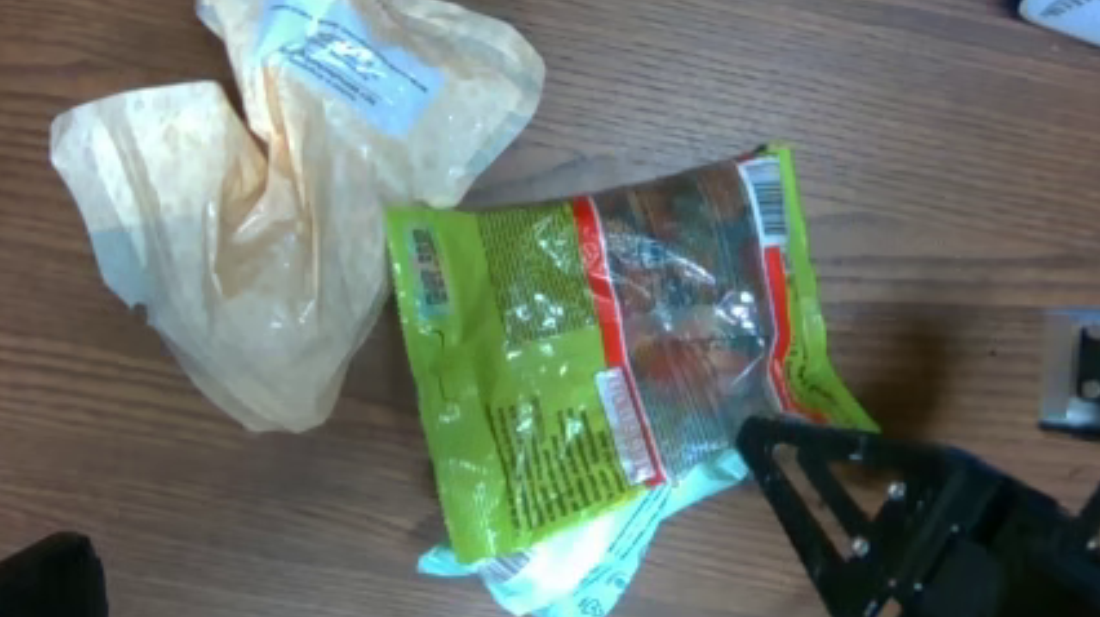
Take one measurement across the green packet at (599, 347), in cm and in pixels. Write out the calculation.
Physical size ≈ 17.4 cm
Edges: (420, 389), (815, 297)
Apparent size = √((815 − 420)² + (389 − 297)²) = 406 px
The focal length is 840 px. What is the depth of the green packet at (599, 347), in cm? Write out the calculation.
Depth = focal length × physical size / apparent size = 840 × 17.4 / 406 = 36.0 cm
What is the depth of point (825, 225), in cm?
38.0
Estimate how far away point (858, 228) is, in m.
0.38
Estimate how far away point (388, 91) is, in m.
0.32
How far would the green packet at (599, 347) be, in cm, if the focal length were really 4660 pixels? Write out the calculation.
Depth = focal length × physical size / apparent size = 4660 × 17.4 / 406 = 199.7 cm
